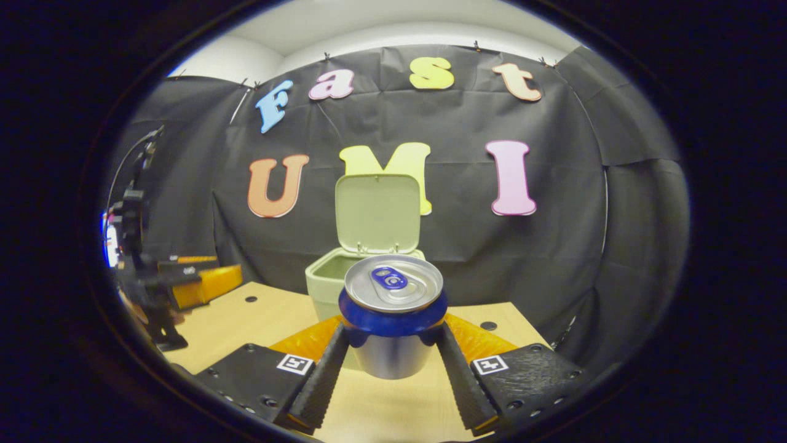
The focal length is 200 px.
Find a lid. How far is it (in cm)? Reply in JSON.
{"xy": [378, 197], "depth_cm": 41.9}
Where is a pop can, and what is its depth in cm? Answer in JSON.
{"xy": [391, 297], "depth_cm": 9.4}
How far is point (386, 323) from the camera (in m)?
0.09
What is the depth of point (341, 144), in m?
0.68
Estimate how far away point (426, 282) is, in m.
0.11
